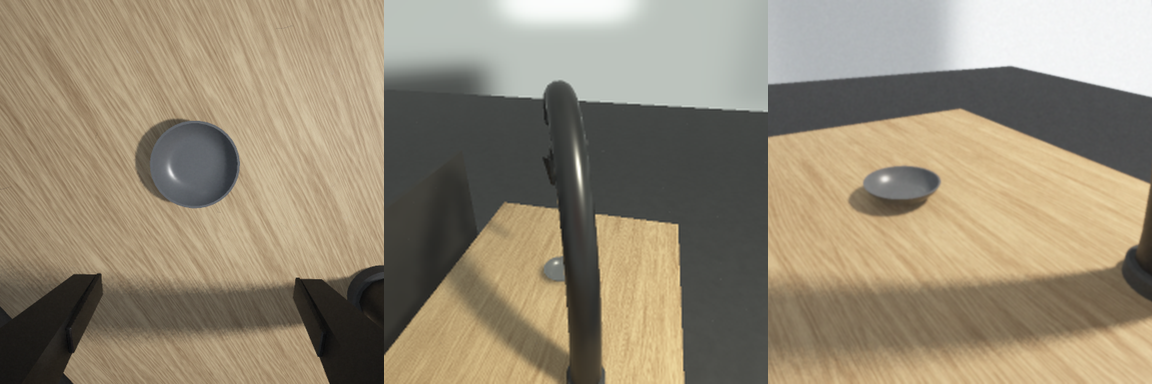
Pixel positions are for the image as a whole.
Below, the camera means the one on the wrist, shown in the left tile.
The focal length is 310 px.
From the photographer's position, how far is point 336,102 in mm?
380

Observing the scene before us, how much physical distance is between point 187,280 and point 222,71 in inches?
11.36

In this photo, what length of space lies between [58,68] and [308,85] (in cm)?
29.5

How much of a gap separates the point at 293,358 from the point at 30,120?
0.524m

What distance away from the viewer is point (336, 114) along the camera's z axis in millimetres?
385

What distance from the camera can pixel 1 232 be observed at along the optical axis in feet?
1.417

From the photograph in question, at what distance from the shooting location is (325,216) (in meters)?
0.429

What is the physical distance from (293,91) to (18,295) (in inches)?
18.41

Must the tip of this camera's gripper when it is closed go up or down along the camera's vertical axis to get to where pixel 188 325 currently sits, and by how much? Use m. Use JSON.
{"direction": "down", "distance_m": 0.171}

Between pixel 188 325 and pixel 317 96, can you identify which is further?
pixel 188 325

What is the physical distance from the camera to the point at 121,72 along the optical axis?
0.370m

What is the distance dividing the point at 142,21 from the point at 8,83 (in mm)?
169

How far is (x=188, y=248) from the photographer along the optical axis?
0.442m

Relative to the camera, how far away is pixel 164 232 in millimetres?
434

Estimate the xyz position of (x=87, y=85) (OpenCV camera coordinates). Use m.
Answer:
(-0.121, -0.124, 0.374)

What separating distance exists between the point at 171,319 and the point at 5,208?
0.914 ft

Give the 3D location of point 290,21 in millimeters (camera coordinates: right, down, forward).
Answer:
(112, -194, 353)

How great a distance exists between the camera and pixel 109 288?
0.462 meters

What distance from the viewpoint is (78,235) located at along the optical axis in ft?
1.425

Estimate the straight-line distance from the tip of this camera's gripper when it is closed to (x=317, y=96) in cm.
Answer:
34.0

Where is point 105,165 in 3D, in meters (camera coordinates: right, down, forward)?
(-0.108, -0.034, 0.404)
